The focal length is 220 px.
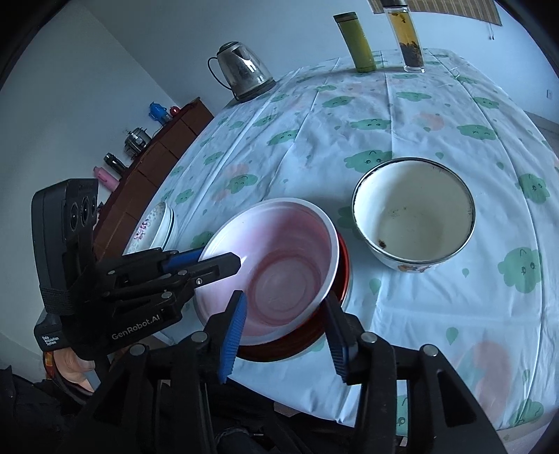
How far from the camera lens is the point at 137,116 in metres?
1.825

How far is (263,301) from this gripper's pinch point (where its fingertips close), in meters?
0.051

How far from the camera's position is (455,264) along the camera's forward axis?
141mm

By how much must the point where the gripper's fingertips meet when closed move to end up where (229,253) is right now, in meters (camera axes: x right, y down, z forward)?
(-0.042, -0.026, 0.036)

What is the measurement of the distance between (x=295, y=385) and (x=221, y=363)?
4.94 inches

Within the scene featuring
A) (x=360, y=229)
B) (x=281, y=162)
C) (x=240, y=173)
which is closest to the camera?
(x=360, y=229)

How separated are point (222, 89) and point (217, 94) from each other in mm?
97

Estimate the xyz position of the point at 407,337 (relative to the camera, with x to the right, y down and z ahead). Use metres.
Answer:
(0.099, 0.076, 0.136)

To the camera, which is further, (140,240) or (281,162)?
(140,240)

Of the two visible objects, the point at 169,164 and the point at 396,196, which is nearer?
the point at 396,196

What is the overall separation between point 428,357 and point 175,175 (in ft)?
2.195

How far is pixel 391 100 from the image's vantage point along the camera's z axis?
294mm

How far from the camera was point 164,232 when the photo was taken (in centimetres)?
30.9

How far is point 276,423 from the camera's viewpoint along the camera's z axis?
0.264 meters

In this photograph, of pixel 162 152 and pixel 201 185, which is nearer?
pixel 201 185

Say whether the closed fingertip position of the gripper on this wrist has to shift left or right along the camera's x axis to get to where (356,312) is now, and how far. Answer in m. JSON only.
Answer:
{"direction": "right", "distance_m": 0.062}

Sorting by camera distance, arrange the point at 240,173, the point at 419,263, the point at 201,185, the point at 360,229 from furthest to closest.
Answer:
the point at 201,185 > the point at 240,173 > the point at 360,229 > the point at 419,263

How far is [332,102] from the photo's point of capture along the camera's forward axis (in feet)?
1.219

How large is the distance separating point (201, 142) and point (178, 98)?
242.5 centimetres

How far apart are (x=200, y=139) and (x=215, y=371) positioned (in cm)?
75.3

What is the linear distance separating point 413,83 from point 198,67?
241.7 centimetres

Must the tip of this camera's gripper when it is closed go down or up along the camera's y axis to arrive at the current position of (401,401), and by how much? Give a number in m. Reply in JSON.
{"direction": "down", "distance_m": 0.087}

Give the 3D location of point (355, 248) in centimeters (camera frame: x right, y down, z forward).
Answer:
(7.0, 0.7, 19.8)

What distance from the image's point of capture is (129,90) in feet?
5.292

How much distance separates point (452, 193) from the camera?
137 millimetres

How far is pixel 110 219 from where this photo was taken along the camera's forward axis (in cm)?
146.8

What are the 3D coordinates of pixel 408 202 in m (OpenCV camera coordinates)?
(0.128, -0.039, 0.188)
